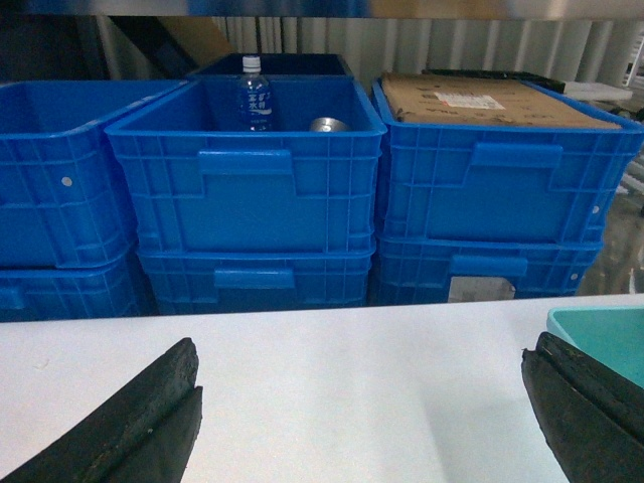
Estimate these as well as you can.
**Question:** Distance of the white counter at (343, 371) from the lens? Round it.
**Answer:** In this image, the depth of the white counter at (343, 371) is roughly 0.43 metres.

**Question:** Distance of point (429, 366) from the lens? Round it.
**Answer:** In this image, the depth of point (429, 366) is roughly 0.44 metres.

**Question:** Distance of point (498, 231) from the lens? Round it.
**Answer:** In this image, the depth of point (498, 231) is roughly 0.56 metres.

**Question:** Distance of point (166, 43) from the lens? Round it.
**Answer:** In this image, the depth of point (166, 43) is roughly 1.13 metres.

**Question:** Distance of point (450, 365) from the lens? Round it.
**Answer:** In this image, the depth of point (450, 365) is roughly 0.44 metres.

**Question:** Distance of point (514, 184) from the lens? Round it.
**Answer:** In this image, the depth of point (514, 184) is roughly 0.52 metres.

